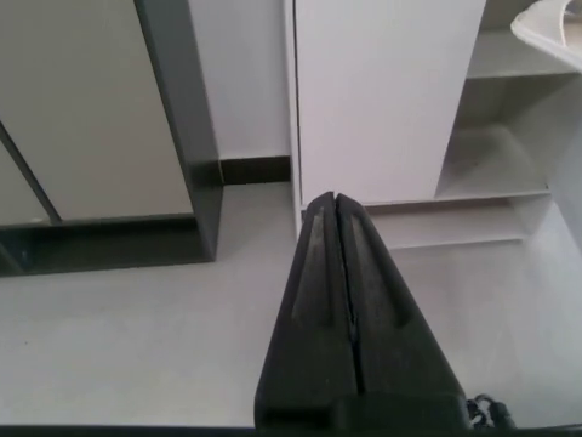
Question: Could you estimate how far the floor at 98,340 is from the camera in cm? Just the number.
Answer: 68.6

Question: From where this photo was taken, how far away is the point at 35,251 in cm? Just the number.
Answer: 79.4

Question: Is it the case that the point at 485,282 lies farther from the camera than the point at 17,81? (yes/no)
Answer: yes

